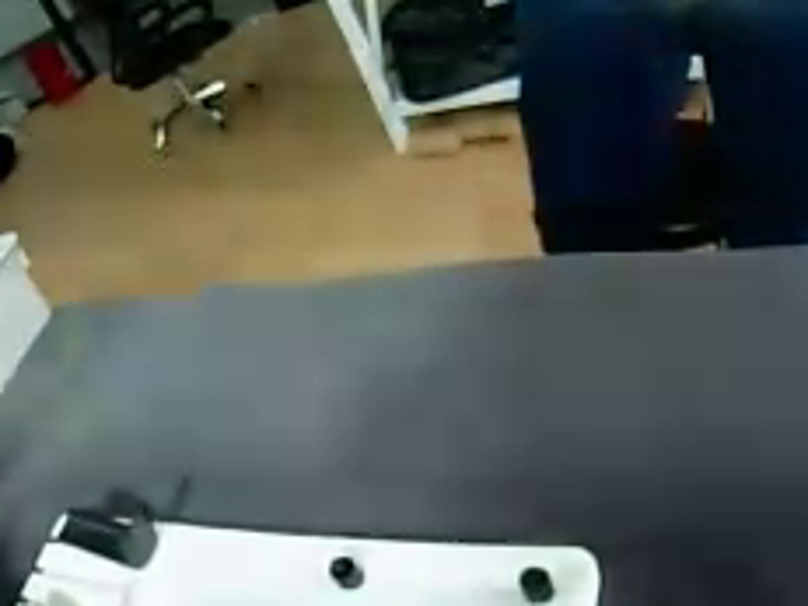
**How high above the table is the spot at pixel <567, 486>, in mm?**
0 millimetres

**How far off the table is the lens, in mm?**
260 millimetres

